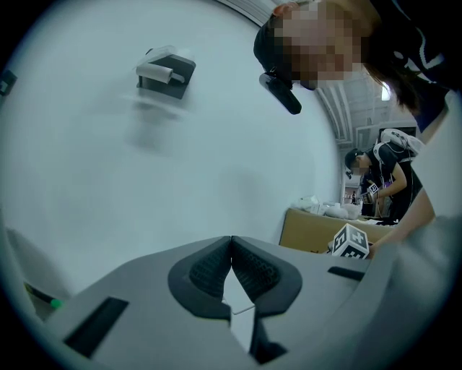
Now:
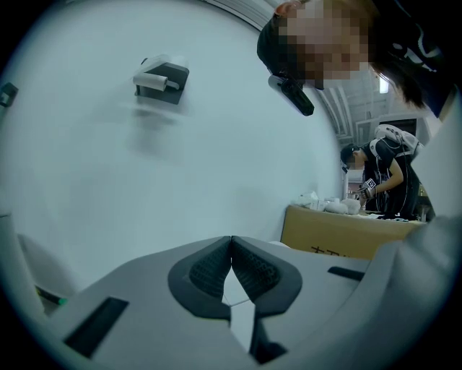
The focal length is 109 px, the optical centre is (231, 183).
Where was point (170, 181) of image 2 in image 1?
[170, 179]
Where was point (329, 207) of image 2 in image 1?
[329, 211]
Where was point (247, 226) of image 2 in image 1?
[248, 229]
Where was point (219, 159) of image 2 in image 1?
[222, 158]
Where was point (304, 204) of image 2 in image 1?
[304, 208]
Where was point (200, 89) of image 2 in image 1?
[206, 86]
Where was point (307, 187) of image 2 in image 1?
[307, 191]
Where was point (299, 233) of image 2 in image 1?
[299, 237]
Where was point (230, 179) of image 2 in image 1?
[233, 180]
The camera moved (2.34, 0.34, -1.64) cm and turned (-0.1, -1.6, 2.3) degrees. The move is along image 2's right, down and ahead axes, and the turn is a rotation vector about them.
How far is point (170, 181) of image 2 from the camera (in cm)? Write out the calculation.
Match in image 1: (170, 179)
Lens distortion: too large to triangulate
Estimated depth ≈ 35.3 cm
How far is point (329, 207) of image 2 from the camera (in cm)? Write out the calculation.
Match in image 1: (329, 211)
Lens distortion: too large to triangulate
Estimated depth ≈ 52.4 cm
